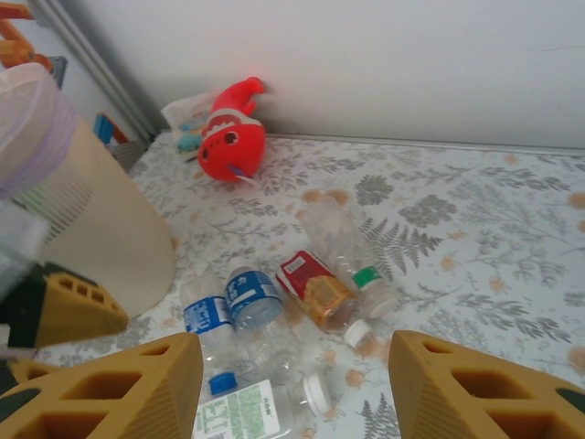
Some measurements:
Looking at the image, is the white-capped bottle at pixel (254, 304) situated on the gripper's left or right?
(1) left (2) right
Answer: (1) left
gripper pushed 20 cm where it points... still short of the white-capped bottle at pixel (254, 304)?
(1) No (2) Yes
Answer: (2) Yes
